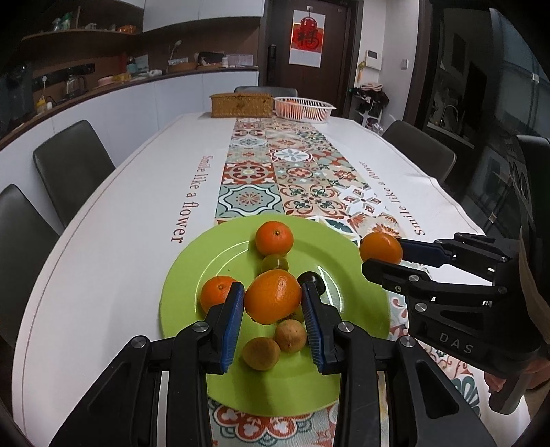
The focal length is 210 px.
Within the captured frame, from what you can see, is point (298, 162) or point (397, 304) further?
point (298, 162)

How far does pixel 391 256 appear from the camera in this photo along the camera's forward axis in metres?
0.143

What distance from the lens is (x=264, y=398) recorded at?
119 millimetres

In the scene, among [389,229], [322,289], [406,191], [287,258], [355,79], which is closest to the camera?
[322,289]

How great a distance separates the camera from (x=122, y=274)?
204 mm

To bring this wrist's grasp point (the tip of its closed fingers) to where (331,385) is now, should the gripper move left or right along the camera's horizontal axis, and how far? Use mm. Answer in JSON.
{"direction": "right", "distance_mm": 45}

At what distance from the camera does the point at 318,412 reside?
121 mm

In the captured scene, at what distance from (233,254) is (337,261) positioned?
0.377 feet

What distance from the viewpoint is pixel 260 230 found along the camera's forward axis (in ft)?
0.730

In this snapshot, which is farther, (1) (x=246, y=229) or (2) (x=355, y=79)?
(2) (x=355, y=79)

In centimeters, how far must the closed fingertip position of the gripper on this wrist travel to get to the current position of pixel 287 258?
10.5

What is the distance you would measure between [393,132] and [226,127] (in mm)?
643

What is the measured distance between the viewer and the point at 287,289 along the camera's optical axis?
0.113 meters

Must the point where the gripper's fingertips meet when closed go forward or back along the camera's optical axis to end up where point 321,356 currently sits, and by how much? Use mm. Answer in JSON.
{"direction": "back", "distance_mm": 65}

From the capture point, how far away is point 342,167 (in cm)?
44.7

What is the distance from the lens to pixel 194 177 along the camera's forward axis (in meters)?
0.370

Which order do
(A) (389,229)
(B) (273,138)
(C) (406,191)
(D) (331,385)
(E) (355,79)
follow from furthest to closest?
1. (E) (355,79)
2. (B) (273,138)
3. (C) (406,191)
4. (A) (389,229)
5. (D) (331,385)

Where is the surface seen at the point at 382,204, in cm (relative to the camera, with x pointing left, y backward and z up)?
(-19.9, -34.6, 5.3)

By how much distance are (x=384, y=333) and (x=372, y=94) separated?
83.40 inches

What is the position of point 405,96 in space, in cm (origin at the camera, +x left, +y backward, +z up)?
(-115.8, -127.6, 119.1)

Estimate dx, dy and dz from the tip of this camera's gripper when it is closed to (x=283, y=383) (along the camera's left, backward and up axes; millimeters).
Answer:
(-8, -1, -80)

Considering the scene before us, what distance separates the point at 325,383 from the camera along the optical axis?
129mm

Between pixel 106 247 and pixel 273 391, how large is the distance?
0.904 feet

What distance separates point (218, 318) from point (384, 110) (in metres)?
2.292

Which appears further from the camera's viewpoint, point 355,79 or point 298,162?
point 355,79

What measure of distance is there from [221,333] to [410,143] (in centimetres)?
82.5

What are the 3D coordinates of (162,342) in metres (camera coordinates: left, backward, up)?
(0.045, -0.069, -0.044)
